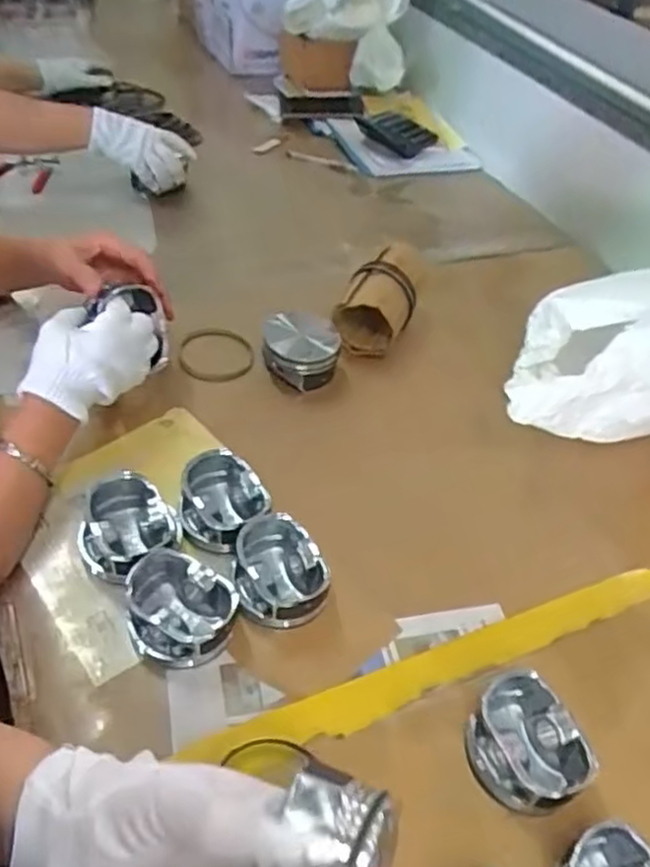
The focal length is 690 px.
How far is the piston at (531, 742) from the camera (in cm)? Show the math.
Edges: (489, 683), (572, 799)
Real span ≈ 10.4 cm
Apparent span = √((572 - 489)² + (799 - 683)²) = 143 px
Depth = focal length × real span / apparent span = 690 × 10.4 / 143 = 50.2 cm
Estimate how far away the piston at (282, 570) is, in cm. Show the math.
Edges: (281, 512), (281, 629)
Real span ≈ 10.0 cm
Apparent span = 629 - 512 = 117 px
Depth = focal length × real span / apparent span = 690 × 10.0 / 117 = 59.0 cm
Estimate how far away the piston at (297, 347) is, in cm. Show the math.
Edges: (302, 312), (303, 393)
Real span ≈ 9.2 cm
Apparent span = √((303 - 302)² + (393 - 312)²) = 81 px
Depth = focal length × real span / apparent span = 690 × 9.2 / 81 = 78.4 cm
